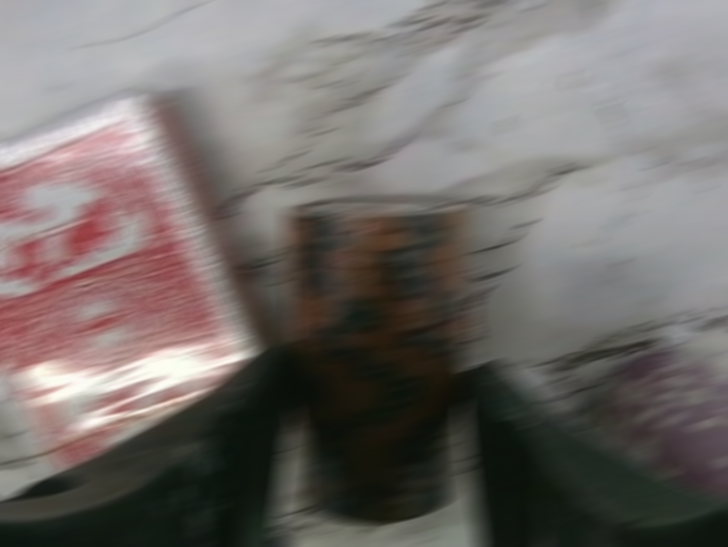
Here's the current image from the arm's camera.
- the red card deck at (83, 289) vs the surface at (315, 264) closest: surface at (315, 264)
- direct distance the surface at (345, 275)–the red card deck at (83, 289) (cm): 6.8
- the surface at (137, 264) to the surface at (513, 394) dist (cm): 9.0
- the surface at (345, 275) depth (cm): 12.7
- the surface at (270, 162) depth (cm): 16.3
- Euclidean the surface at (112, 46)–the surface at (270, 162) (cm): 4.6
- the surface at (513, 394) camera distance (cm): 11.6
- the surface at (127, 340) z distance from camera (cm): 15.6
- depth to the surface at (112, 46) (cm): 16.0
